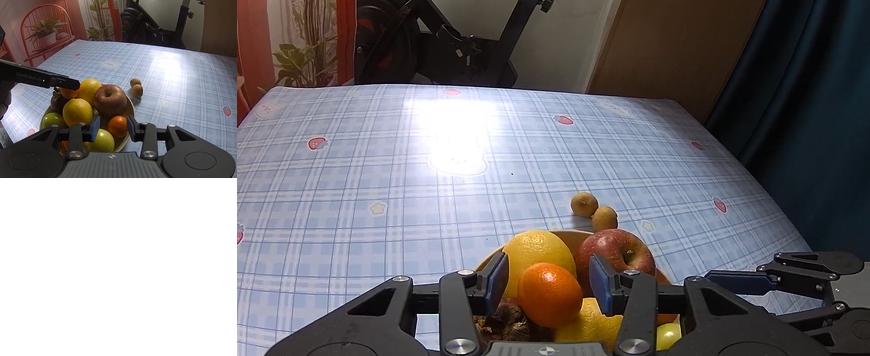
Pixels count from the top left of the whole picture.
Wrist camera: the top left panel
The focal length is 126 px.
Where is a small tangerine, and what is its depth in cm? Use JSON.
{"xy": [118, 126], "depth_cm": 18.8}
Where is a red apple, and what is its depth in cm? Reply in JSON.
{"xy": [110, 101], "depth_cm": 20.9}
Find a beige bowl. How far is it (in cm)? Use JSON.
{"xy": [131, 108], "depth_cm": 22.7}
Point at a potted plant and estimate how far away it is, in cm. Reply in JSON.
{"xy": [45, 34], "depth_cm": 80.3}
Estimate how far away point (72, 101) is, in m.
0.215
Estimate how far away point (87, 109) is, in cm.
21.2
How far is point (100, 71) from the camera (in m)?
0.386
